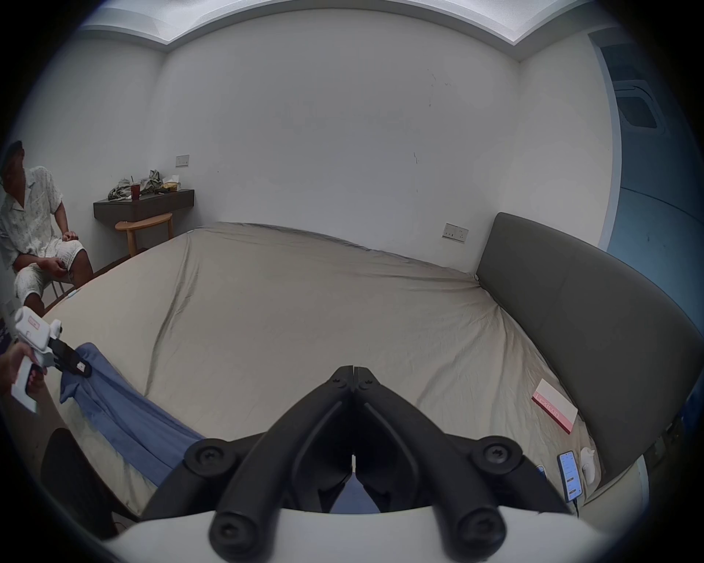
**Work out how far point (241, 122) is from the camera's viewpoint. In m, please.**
Roughly 1.052 metres from the viewpoint.

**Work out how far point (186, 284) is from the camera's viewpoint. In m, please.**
The depth is 0.613 metres.

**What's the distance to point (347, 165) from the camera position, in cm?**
About 117.5 centimetres.

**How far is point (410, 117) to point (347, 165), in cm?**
That's roughly 51.6 centimetres.

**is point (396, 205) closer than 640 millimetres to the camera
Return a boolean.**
false

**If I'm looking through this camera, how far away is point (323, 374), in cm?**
About 44.9 centimetres.

